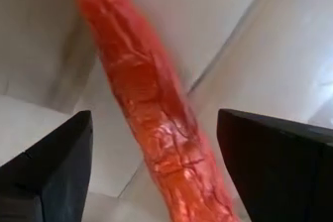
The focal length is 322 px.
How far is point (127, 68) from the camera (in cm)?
8.9
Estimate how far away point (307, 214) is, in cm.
6.2
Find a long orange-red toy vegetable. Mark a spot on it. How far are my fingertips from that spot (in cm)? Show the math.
Where the fingertips would meet: pixel (158, 122), depth ≈ 10.9 cm
Long orange-red toy vegetable: pixel (121, 58), depth ≈ 8.7 cm
Ahead = object depth - fingertip depth = 8.7 - 10.9 = -2.2 cm
Right of the fingertips ≈ -1.2 cm
Down from the fingertips ≈ -2.1 cm
Distance = √(ahead² + right² + down²) = √((-2.2)² + (-1.2)² + (-2.1)²) = 3.3 cm
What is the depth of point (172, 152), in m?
0.105
